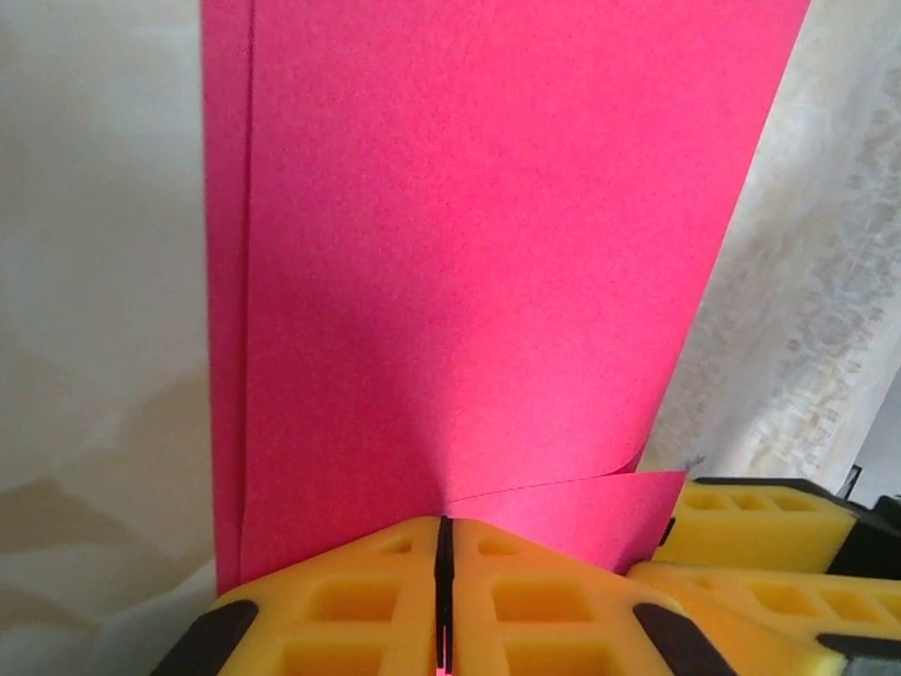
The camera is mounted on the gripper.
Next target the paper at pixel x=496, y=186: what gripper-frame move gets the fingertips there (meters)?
Move 0.006 meters to the right, 0.058 meters up and 0.005 meters forward.
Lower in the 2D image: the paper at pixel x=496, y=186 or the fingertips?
The fingertips are lower in the 2D image.
